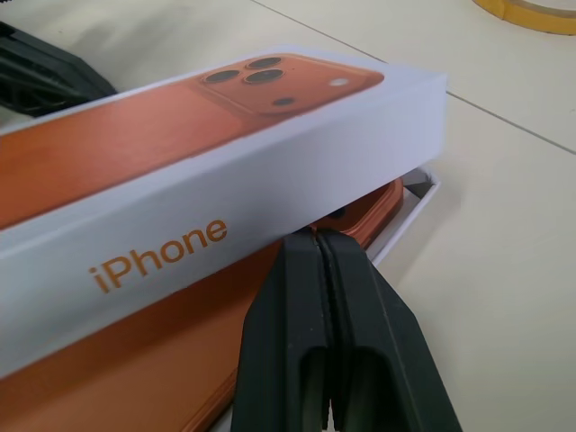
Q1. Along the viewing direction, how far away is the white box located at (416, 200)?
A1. Approx. 5.7 inches

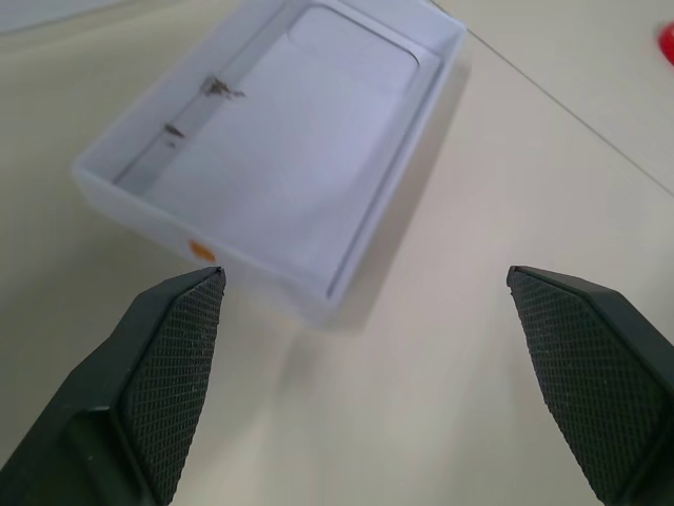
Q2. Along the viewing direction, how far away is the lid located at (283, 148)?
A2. Approx. 7.4 inches

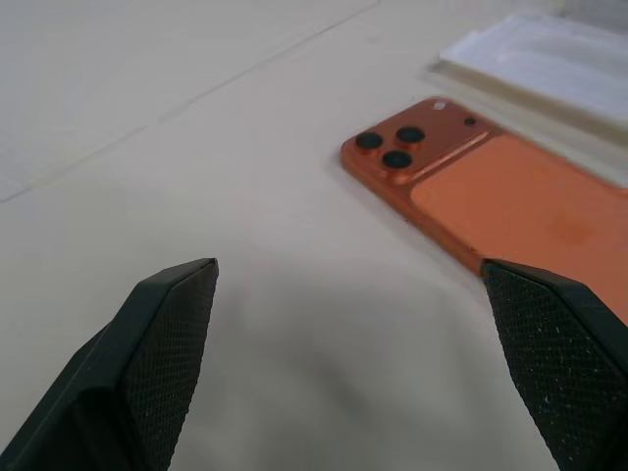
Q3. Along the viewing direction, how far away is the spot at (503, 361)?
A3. Approx. 3.8 inches

